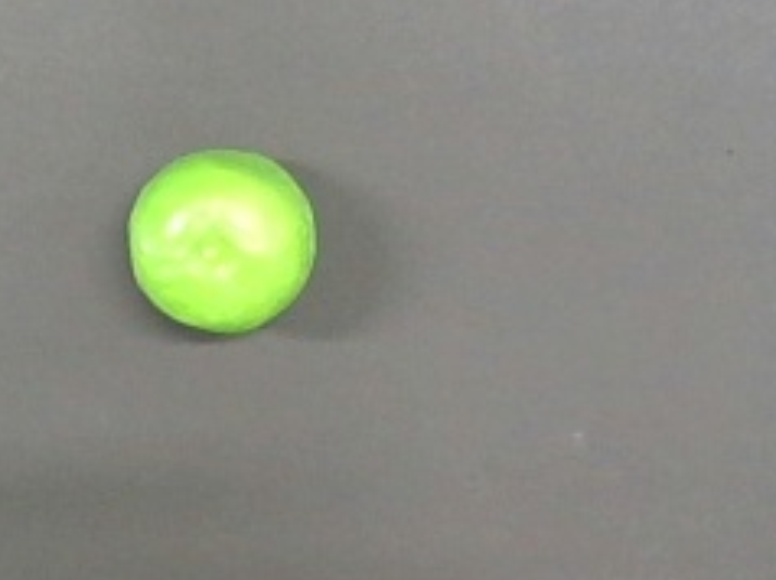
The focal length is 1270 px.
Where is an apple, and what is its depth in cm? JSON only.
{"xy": [223, 239], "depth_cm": 50.2}
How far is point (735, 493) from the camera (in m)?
0.595
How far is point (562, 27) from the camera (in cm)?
55.3
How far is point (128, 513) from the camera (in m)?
0.598
